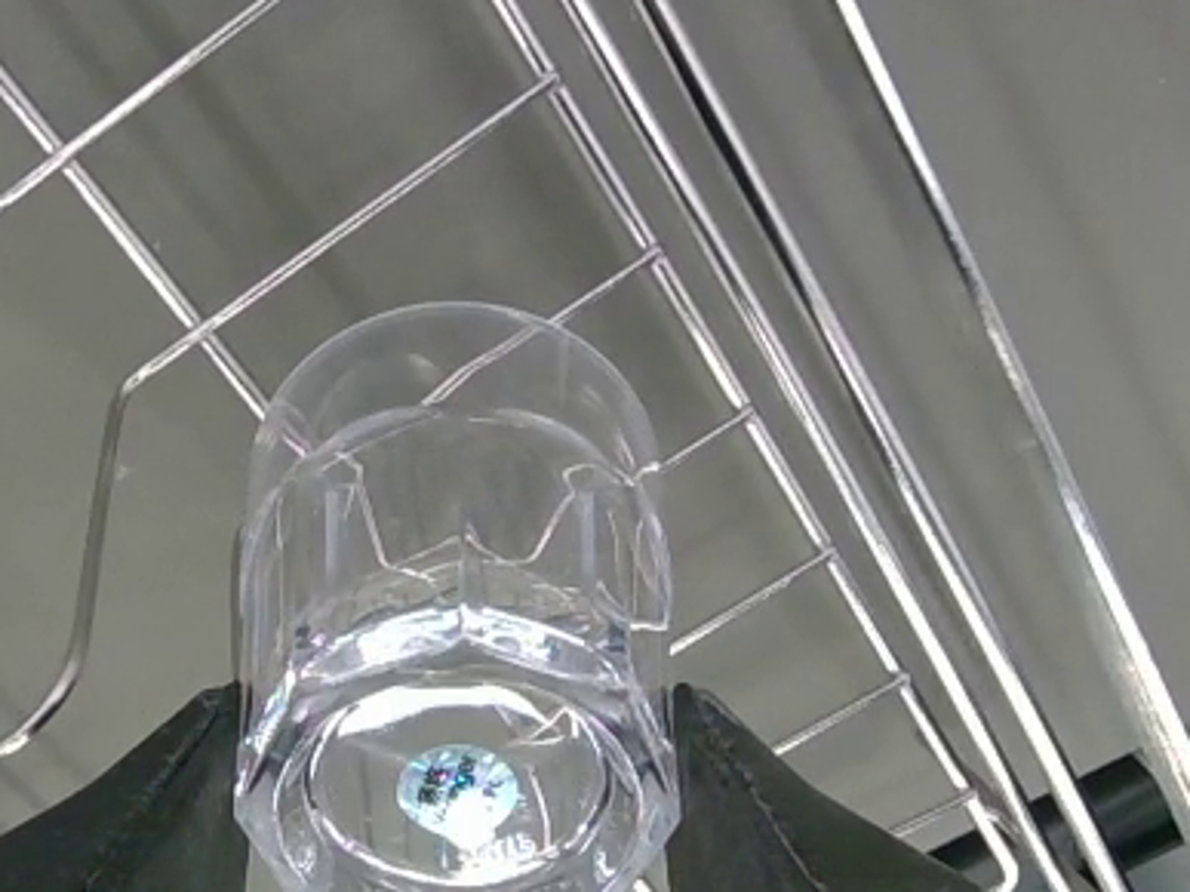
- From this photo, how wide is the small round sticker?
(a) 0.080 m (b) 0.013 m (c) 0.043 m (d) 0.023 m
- b
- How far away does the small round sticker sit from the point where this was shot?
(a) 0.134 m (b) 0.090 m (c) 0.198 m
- a
